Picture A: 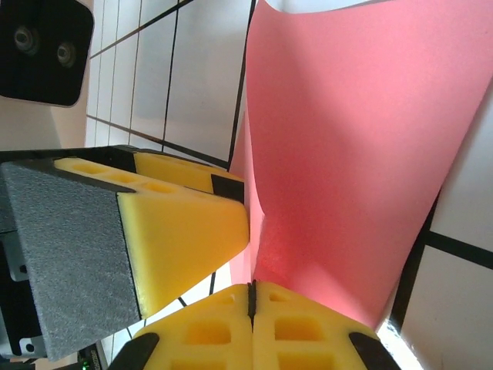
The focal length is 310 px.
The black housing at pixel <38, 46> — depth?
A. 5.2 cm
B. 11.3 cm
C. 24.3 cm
B. 11.3 cm
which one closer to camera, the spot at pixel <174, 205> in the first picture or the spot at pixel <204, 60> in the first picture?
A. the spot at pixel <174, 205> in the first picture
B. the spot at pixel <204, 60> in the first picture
A. the spot at pixel <174, 205> in the first picture
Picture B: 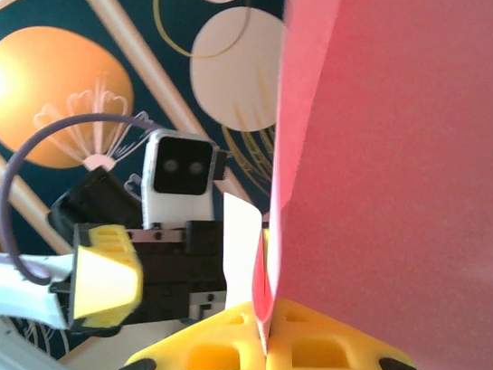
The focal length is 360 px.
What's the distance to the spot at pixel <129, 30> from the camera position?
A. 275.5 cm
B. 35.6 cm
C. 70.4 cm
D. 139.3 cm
C. 70.4 cm
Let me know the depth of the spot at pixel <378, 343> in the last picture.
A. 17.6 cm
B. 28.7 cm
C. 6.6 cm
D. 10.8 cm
C. 6.6 cm
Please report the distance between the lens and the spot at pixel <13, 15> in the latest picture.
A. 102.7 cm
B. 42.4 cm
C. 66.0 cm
C. 66.0 cm
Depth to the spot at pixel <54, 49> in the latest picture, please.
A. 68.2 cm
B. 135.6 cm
A. 68.2 cm
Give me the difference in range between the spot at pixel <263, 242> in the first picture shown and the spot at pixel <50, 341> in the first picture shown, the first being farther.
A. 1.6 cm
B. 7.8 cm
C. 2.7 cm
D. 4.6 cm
D. 4.6 cm
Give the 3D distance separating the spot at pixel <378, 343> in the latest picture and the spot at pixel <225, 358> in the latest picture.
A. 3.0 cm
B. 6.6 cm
A. 3.0 cm
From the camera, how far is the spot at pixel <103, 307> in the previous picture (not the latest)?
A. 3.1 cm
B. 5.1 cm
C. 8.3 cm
C. 8.3 cm
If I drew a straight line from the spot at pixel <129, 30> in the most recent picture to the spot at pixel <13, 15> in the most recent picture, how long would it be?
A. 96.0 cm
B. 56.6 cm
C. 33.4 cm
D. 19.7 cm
D. 19.7 cm
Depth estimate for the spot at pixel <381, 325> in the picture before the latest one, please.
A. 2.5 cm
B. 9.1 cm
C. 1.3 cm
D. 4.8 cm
B. 9.1 cm
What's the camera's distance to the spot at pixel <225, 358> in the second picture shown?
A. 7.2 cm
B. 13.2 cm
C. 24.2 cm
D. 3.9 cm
A. 7.2 cm
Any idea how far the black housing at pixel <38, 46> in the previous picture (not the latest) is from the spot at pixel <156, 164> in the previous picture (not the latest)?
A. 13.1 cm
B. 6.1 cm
B. 6.1 cm
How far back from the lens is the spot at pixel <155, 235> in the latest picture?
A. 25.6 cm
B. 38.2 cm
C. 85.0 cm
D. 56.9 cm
A. 25.6 cm
